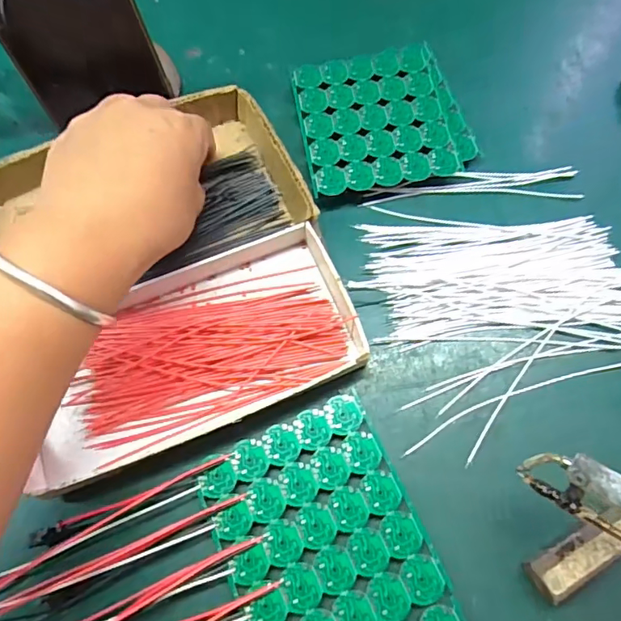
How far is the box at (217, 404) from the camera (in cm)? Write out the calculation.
Opposite edges: (23, 491), (369, 345)
Real span ≈ 21.3 cm
Span in pixels = sqrt((369 - 23)^2 + (491 - 345)^2) = 376 px
Focal length ≈ 500 px
Depth = focal length * real span / span in pixels = 500 * 21.3 / 376 = 28.3 cm
